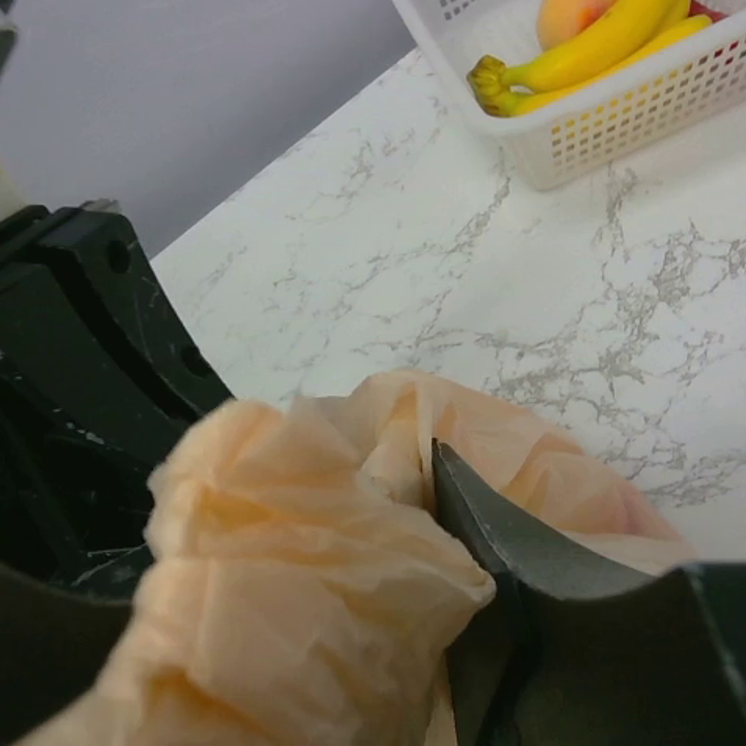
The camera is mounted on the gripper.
State whether the basket @ (724, 64) appears left or right of the gripper.
Answer: Right.
how far in front of the tool tip is the basket @ (724, 64), along the approach
Measure in centimeters. Roughly is fine.
Answer: 35 cm.
